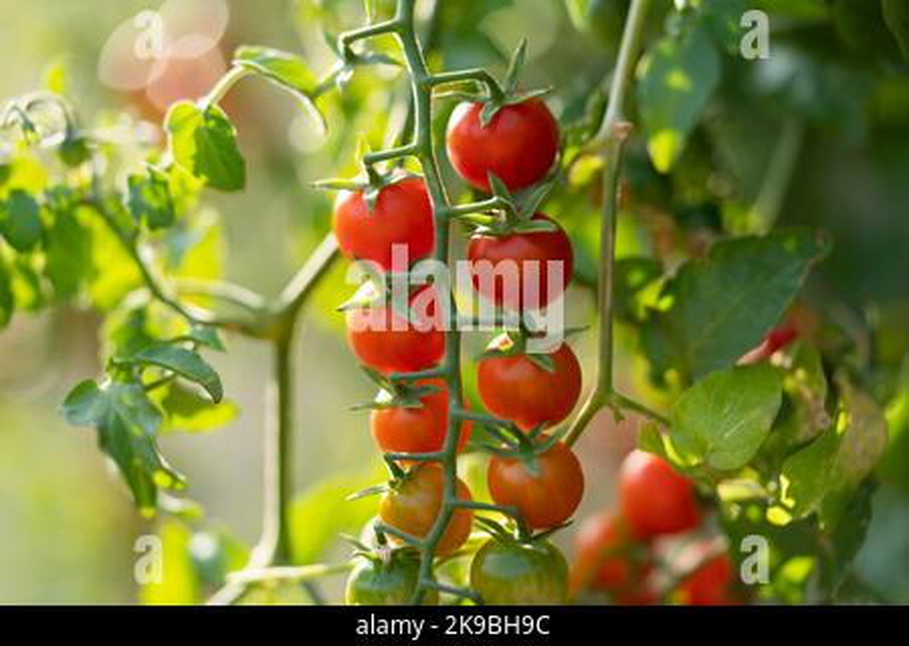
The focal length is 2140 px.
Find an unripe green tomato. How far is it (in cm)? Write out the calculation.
Location: (520, 574)
Edge pixels: (471, 570), (566, 576)
Size in pixels = sqrt((566 - 471)**2 + (576 - 570)**2) = 95 px
Real size ~ 2.3 cm
Depth = focal length * real size / size in pixels = 2140 * 2.3 / 95 = 51.8 cm
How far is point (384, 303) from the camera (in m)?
0.51
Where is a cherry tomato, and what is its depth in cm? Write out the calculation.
Location: (503, 144)
Edge pixels: (447, 146), (558, 140)
Size in pixels = sqrt((558 - 447)**2 + (146 - 140)**2) = 111 px
Real size ~ 2.7 cm
Depth = focal length * real size / size in pixels = 2140 * 2.7 / 111 = 52.1 cm
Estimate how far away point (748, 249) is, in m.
0.60
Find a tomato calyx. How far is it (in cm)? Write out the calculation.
Location: (366, 182)
Edge pixels: (312, 186), (421, 176)
Size in pixels = sqrt((421 - 312)**2 + (186 - 176)**2) = 109 px
Real size ~ 2.6 cm
Depth = focal length * real size / size in pixels = 2140 * 2.6 / 109 = 51.0 cm
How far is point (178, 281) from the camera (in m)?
0.67
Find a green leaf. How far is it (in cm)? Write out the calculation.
Location: (728, 301)
Edge pixels: (651, 360), (819, 235)
Size in pixels = sqrt((819 - 651)**2 + (360 - 235)**2) = 209 px
Real size ~ 5.8 cm
Depth = focal length * real size / size in pixels = 2140 * 5.8 / 209 = 59.4 cm
